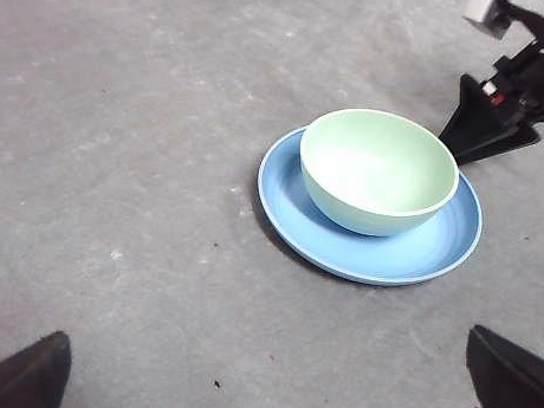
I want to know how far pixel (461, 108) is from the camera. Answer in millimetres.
512 millimetres.

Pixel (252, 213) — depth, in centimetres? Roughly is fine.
48 centimetres.

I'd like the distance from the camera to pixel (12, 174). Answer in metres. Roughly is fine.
0.48 metres.

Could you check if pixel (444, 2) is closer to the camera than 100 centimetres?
Yes.

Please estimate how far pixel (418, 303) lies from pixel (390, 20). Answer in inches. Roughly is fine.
19 inches.

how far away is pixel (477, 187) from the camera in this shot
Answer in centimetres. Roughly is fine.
54 centimetres.

